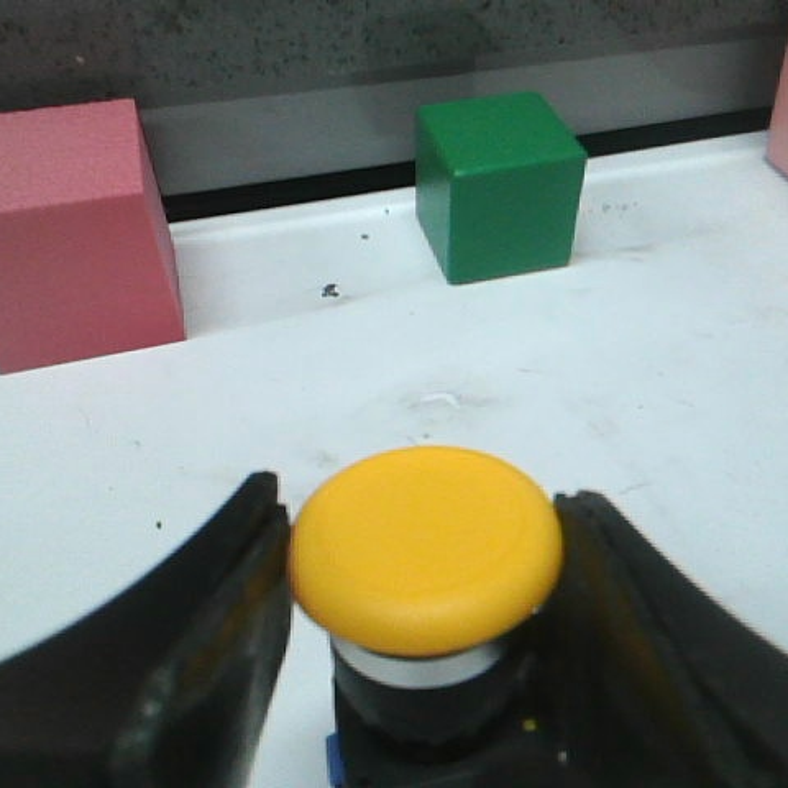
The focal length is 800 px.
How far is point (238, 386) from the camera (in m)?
0.262
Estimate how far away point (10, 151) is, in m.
0.250
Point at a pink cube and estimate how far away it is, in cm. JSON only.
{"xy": [41, 217], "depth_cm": 23.1}
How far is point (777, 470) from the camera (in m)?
0.240
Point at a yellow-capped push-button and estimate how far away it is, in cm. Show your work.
Position in the image: (427, 549)
Endpoints: (291, 551), (562, 551)
Apparent size = 562 - 291 = 271 px
Actual size ≈ 3.6 cm
Depth = focal length × actual size / apparent size = 800 × 3.6 / 271 = 10.6 cm
